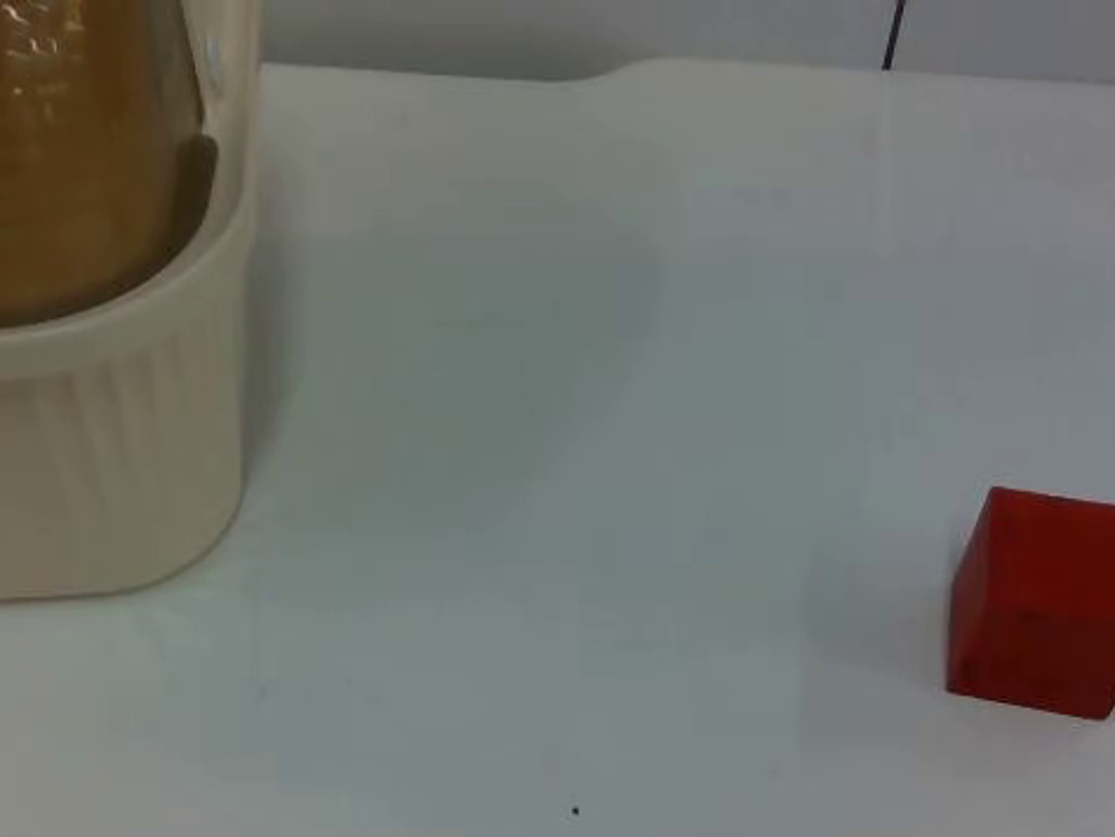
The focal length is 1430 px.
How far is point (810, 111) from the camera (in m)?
0.691
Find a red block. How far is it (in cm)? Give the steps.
Pixel: (1043, 603)
Endpoints: (1033, 708), (1065, 499)
Size in pixels = √((1065 - 1033)² + (708 - 499)²) = 211 px
Real size ≈ 6.7 cm
Depth = focal length · real size / size in pixels = 1430 · 6.7 / 211 = 45.4 cm
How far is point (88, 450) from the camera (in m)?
0.443
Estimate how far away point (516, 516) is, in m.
0.526
